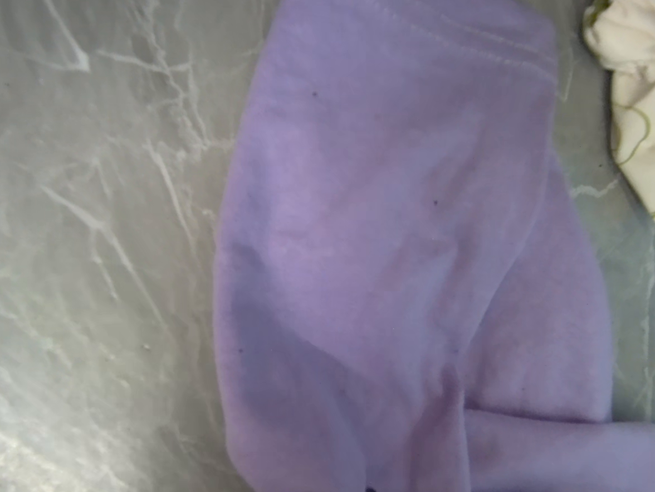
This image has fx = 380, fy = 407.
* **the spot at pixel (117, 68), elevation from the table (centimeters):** 0.0
